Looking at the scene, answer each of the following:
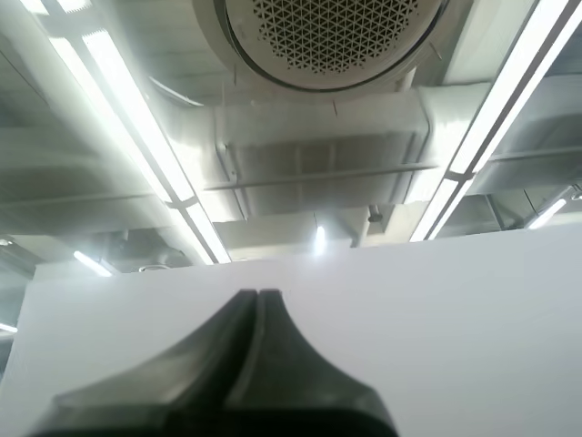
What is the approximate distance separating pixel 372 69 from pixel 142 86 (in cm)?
97.5

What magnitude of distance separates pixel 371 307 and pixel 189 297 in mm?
328

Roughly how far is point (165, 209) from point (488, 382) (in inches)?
94.95

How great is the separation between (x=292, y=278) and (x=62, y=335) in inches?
16.74

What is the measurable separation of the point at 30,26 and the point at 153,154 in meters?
0.66

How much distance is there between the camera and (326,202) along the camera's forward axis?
103.46 inches

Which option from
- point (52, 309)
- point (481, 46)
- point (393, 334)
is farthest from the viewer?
point (481, 46)

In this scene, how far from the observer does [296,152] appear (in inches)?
83.33

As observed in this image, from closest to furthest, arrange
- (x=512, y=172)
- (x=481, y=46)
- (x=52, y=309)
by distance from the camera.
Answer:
(x=52, y=309) → (x=481, y=46) → (x=512, y=172)

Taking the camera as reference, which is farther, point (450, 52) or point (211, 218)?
point (211, 218)

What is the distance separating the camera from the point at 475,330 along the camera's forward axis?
573mm

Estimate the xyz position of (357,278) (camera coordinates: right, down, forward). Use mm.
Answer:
(106, 107, 623)

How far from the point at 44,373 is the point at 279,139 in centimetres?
161.4

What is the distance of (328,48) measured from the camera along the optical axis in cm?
130.4

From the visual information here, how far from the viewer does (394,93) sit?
6.971 ft

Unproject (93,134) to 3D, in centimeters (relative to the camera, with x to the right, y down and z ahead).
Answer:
(-110.3, -44.9, 189.3)

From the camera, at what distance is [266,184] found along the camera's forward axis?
237.5cm

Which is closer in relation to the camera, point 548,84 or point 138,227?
point 548,84

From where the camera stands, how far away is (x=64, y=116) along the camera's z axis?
178.0 centimetres

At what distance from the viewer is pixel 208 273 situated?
66.3 centimetres

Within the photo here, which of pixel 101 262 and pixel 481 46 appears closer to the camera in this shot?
pixel 481 46

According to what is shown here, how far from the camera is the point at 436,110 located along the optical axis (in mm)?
2052

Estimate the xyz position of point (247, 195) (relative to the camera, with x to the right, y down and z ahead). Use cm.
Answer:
(-34.6, -15.5, 246.6)
